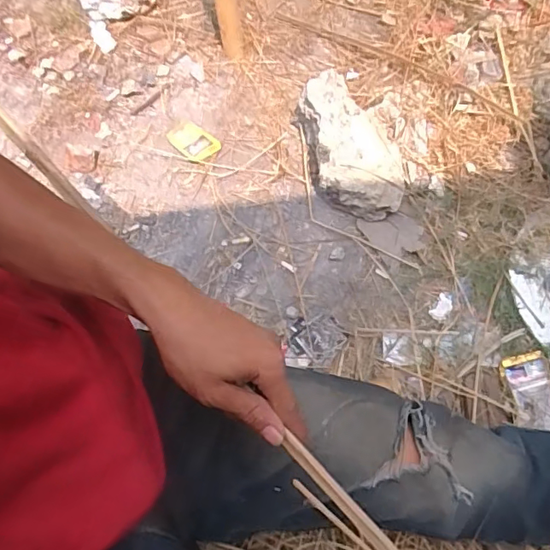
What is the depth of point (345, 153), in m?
0.932
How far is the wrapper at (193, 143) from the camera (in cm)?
102.3
